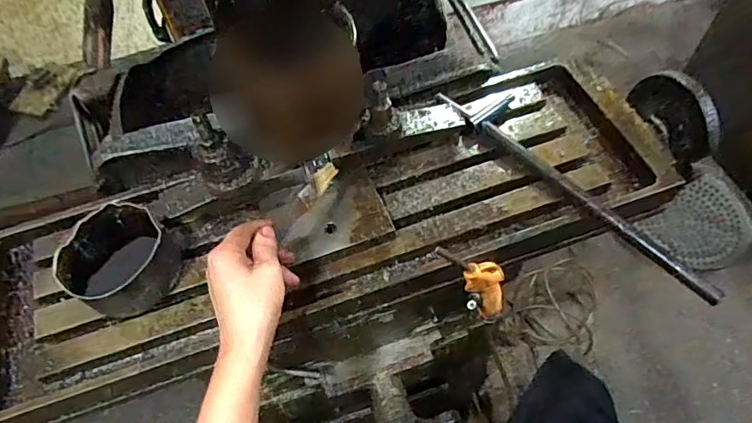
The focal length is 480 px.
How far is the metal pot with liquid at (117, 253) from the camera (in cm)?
50.8
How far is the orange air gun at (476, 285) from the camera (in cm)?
54.7
